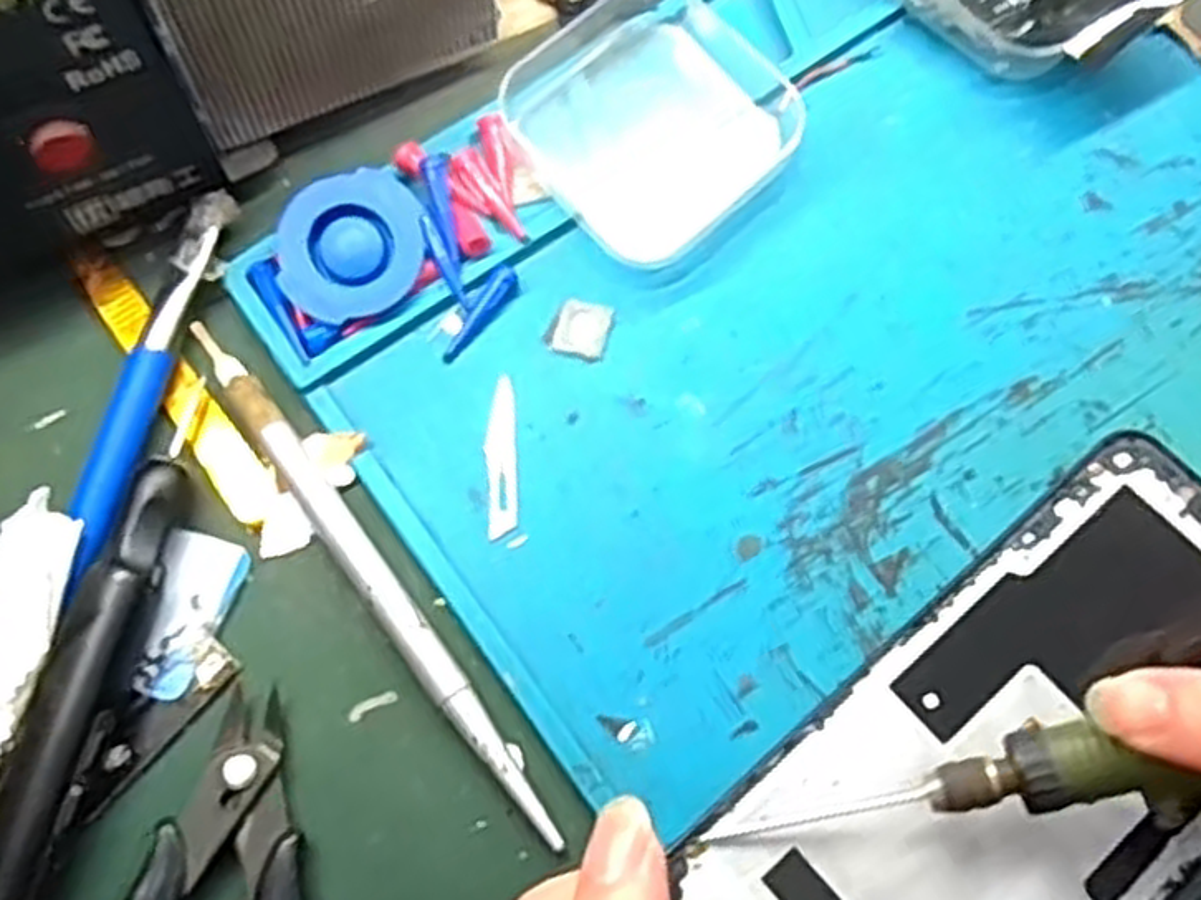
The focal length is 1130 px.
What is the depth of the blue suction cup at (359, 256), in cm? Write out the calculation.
Edge pixels: (343, 172), (343, 325)
Real size across the view: about 3.7 cm
Size in the image = 325 - 172 = 153 px
Depth = focal length * real size / size in the image = 1130 * 3.7 / 153 = 27.3 cm
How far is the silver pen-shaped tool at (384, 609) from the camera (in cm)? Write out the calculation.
Edge pixels: (194, 323), (562, 849)
Real size across the view: about 14.5 cm
Size in the image = sqrt((562 - 194)^2 + (849 - 323)^2) = 642 px
Depth = focal length * real size / size in the image = 1130 * 14.5 / 642 = 25.5 cm
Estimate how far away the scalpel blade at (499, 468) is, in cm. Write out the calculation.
Edge pixels: (499, 377), (502, 537)
Real size across the view: about 3.8 cm
Size in the image = sqrt((502 - 499)^2 + (537 - 377)^2) = 160 px
Depth = focal length * real size / size in the image = 1130 * 3.8 / 160 = 26.8 cm
